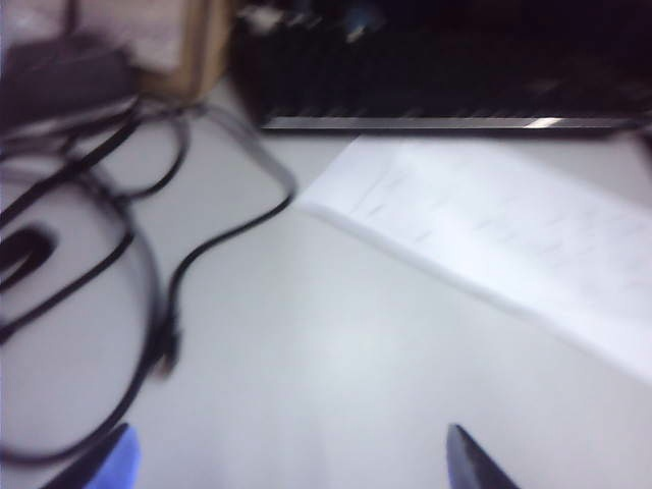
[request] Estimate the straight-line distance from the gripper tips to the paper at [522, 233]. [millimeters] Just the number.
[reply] 296
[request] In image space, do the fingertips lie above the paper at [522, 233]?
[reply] no
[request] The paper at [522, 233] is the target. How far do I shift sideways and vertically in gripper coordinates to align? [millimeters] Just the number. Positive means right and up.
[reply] 147, -81
